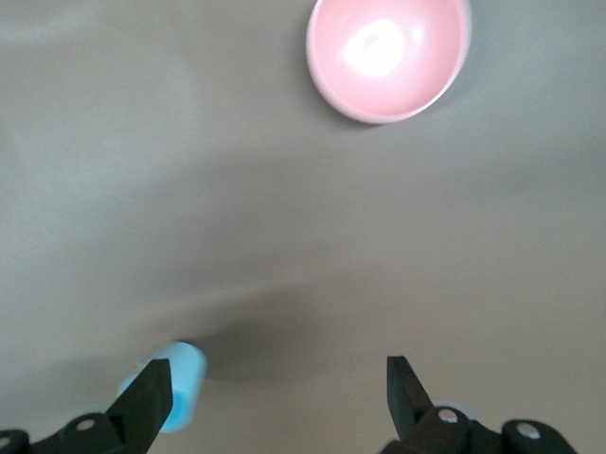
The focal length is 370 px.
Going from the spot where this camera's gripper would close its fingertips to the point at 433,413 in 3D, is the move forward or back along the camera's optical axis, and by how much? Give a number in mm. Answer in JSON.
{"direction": "back", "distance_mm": 58}

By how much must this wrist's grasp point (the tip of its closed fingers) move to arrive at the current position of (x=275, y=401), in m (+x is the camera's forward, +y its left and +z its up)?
(0.330, 0.030, -0.175)

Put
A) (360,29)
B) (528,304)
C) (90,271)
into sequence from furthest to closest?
(90,271)
(528,304)
(360,29)

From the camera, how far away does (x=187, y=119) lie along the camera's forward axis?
397 mm

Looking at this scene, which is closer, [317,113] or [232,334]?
[317,113]

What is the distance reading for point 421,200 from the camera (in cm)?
40.3

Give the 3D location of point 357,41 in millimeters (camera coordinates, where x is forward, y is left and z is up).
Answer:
(348, -50, 179)

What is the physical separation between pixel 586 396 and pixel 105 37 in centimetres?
70.1

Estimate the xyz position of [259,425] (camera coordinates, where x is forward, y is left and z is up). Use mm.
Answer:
(507, 63, -274)

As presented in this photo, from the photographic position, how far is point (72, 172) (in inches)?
16.61

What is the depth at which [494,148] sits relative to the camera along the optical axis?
38.2 cm

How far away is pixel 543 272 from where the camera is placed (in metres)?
0.41

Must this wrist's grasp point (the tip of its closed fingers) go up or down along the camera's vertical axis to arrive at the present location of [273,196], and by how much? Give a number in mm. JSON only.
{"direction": "up", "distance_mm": 96}

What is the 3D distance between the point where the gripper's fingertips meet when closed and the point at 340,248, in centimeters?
27.0

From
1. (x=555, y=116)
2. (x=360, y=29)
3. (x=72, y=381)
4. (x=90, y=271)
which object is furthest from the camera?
(x=72, y=381)

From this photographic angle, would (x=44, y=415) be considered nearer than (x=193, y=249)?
No

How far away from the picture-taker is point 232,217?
1.395ft

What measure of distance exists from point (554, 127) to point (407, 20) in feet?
0.61

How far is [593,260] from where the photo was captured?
0.41m

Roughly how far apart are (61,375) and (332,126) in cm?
49.3

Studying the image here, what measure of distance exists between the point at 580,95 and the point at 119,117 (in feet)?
1.58

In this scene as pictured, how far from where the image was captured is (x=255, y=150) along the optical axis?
0.40 m

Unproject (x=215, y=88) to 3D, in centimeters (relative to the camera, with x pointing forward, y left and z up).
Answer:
(38.6, 9.5, 14.8)

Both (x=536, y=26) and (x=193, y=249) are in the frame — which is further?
(x=193, y=249)

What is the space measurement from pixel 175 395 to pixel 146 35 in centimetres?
37.9

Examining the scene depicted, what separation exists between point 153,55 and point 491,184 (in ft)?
1.26

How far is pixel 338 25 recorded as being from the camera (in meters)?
0.33
